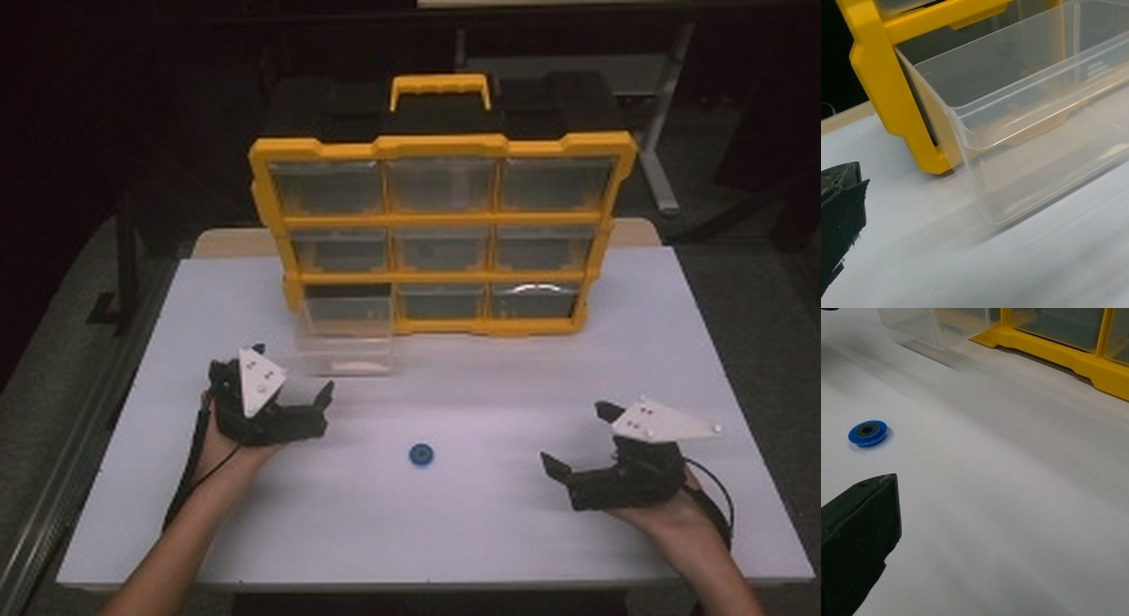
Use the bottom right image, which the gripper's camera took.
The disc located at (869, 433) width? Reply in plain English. Maybe 3.1 cm.
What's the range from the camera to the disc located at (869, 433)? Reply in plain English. That's 21.9 cm.
